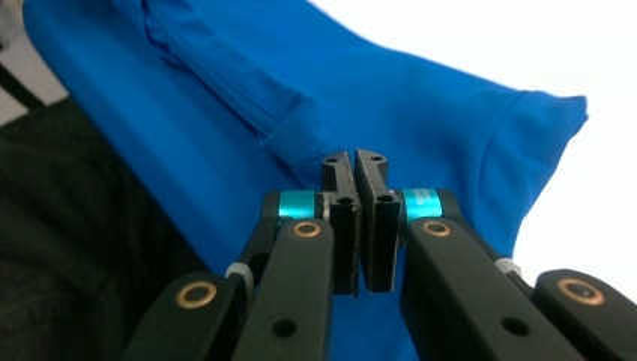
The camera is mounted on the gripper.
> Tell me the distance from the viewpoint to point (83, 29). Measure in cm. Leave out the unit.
20.4
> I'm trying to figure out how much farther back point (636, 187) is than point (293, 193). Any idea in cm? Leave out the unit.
9.0
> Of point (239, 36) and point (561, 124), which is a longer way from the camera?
point (239, 36)
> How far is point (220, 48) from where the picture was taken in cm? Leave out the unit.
17.7
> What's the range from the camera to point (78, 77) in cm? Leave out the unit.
19.4
